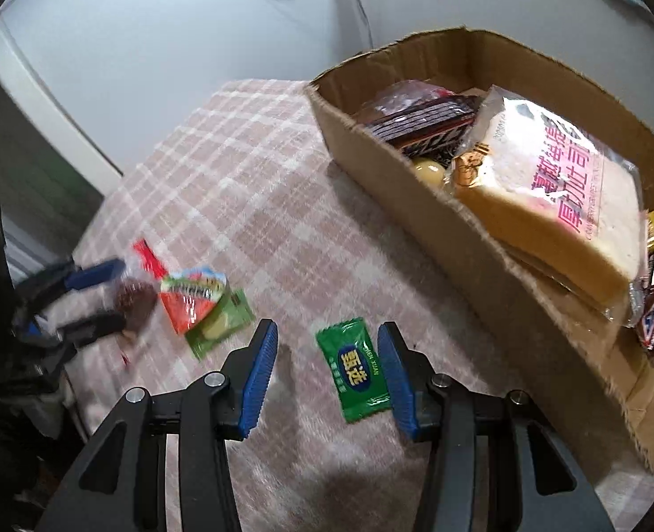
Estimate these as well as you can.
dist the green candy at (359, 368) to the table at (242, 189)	6 inches
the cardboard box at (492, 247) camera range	3 inches
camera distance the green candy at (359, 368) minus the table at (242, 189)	-3 inches
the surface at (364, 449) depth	4 inches
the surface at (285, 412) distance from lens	5 inches
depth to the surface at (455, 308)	5 inches
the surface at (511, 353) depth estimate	4 inches
